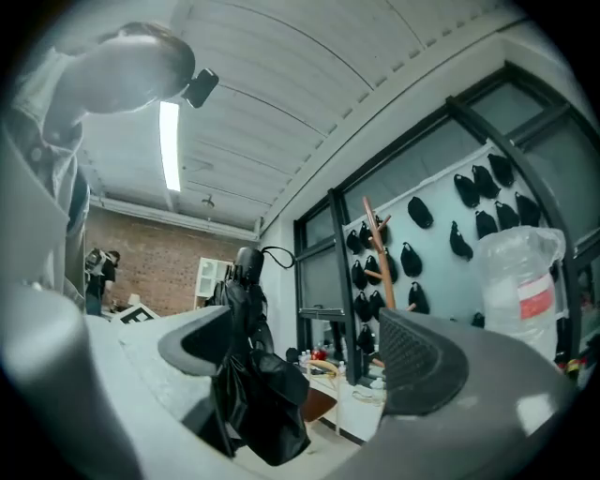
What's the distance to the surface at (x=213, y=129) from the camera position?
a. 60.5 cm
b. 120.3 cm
b
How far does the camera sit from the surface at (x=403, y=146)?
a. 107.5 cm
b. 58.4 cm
a
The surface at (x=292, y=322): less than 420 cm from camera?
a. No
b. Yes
b
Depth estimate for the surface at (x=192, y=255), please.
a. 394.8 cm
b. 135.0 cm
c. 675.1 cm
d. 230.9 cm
d
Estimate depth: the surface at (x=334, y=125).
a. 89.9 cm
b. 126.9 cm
b
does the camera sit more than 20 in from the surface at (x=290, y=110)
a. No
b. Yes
b
